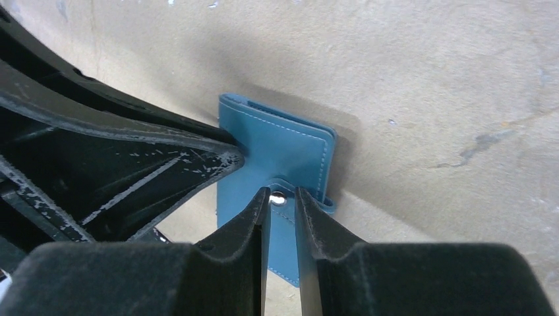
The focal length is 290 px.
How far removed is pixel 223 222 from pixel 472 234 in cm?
14.9

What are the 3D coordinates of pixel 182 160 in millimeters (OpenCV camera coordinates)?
(-49, -1, 138)

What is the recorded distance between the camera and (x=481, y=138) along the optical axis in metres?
0.113

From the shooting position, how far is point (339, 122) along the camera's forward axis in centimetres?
14.4

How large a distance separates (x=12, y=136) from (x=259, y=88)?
10.9cm

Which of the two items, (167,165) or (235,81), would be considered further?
(235,81)

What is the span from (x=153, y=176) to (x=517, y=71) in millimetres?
151

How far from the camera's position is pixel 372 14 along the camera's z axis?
0.118m

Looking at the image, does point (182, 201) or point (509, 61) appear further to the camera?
point (182, 201)

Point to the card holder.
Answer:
(277,141)

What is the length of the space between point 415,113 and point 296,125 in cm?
5.4

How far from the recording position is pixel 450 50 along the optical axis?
4.24 inches

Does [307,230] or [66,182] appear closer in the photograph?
[307,230]

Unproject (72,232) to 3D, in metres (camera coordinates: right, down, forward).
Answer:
(-0.085, 0.028, 0.114)

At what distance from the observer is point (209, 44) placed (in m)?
0.172

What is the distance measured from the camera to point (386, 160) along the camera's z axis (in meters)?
0.138

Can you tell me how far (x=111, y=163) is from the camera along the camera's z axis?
121 mm

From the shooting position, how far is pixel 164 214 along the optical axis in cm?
14.2
